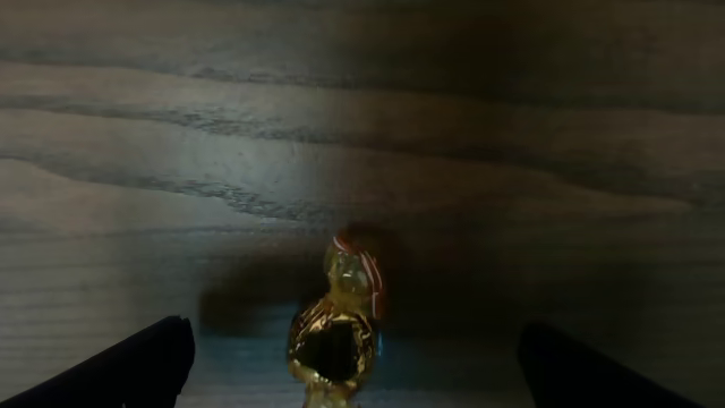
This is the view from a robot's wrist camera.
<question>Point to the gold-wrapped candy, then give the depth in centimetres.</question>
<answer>(x=337, y=324), 9.0 centimetres</answer>
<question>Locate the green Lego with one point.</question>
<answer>No green Lego in view, so I can't say.</answer>
